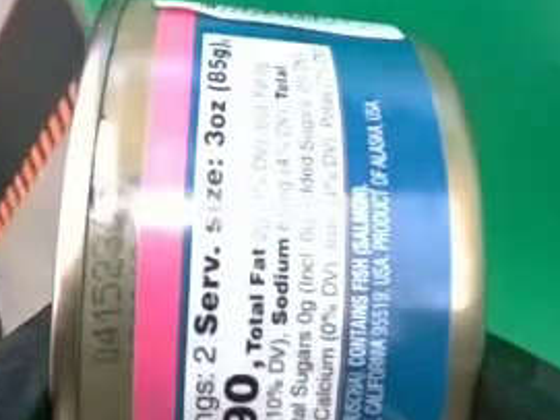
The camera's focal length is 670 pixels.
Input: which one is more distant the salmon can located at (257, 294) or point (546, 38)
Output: point (546, 38)
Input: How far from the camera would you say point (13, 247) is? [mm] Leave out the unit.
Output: 1969
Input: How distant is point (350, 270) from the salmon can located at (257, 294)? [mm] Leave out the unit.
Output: 11
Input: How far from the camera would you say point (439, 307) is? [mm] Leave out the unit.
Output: 78
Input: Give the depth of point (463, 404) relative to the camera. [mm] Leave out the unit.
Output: 75
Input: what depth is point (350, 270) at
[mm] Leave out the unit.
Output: 76
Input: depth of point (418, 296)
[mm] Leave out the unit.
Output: 77
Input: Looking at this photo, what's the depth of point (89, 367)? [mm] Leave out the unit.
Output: 69
